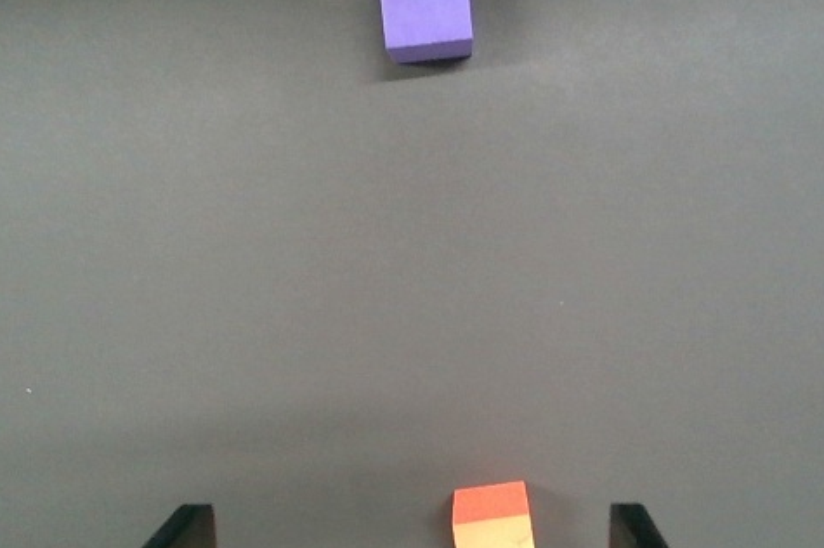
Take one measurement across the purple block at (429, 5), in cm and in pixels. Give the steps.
Real span ≈ 6.1 cm
Endpoints: (383, 11), (469, 1)
Apparent span = sqrt((469 - 383)^2 + (11 - 1)^2) = 87 px
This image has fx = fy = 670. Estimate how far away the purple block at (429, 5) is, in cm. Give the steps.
Distance = focal length * real span / apparent span = 670 * 6.1 / 87 = 47.0 cm
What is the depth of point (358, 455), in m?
0.581
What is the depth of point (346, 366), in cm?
57.0
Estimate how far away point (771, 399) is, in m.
0.561
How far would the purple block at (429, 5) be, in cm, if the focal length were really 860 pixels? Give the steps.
Distance = focal length * real span / apparent span = 860 * 6.1 / 87 = 60.3 cm
